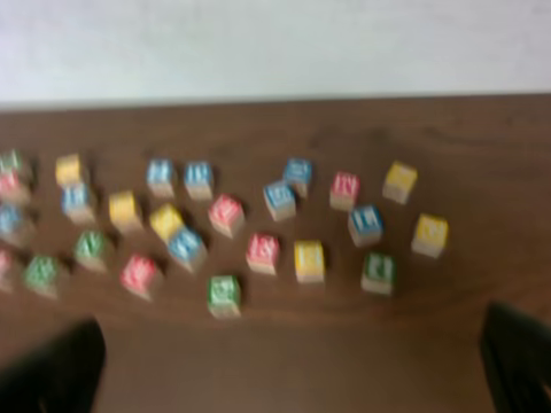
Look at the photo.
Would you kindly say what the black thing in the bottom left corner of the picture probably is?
It is probably one of the gripper's fingers.

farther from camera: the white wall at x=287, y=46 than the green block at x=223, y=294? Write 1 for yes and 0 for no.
1

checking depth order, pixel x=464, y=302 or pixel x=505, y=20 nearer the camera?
Pixel x=464, y=302.

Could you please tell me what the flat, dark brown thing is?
A wooden surface

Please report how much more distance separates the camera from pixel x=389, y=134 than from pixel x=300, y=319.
Just about 5 inches.

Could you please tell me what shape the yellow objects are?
The yellow objects are cube-shaped.

